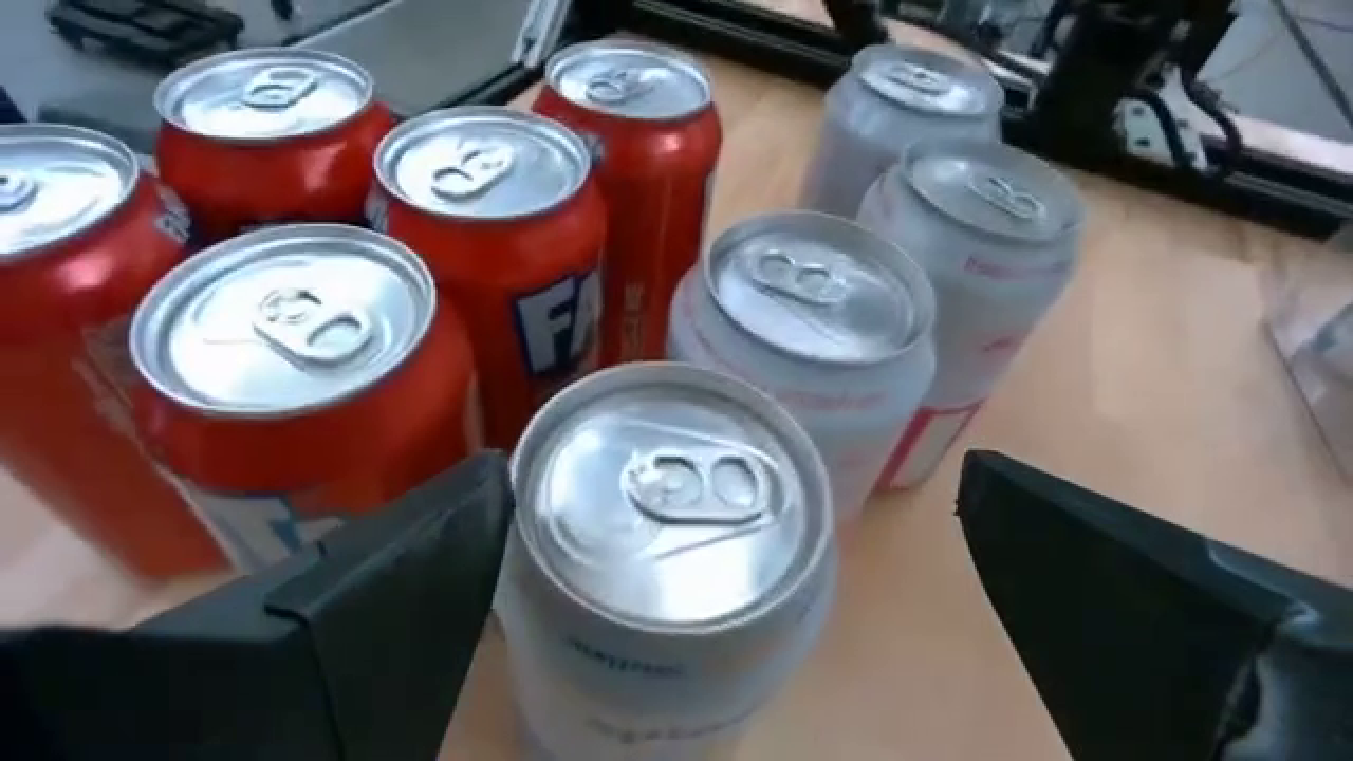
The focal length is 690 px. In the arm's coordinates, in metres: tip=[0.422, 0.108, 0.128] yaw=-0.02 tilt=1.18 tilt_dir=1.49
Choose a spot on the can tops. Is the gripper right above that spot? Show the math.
Can tops: at (673, 485)
Going straight down, the gripper lands at: (732, 516)
Error right in the image ≈ -0.009 m
Error up in the image ≈ 0.006 m
Image right, in the arm's axes = (cos(yaw), sin(yaw)) = (cos(-0.02), sin(-0.02)) = (1.000, -0.020)
Image up, in the arm's axes = (-sin(yaw), cos(yaw)) = (0.020, 1.000)
Move = error right × image right + error up × image up = -0.009 × (1.000, -0.020) + 0.006 × (0.020, 1.000) = (-0.009, 0.006) m
Goal = tip + move = (0.422, 0.108) + (-0.009, 0.006) = (0.413, 0.114) m
Distance to move = √((-0.009)² + 0.006²) = 0.011 m
Lined up (within 0.02 m)? 0.011 < 0.02, so yes
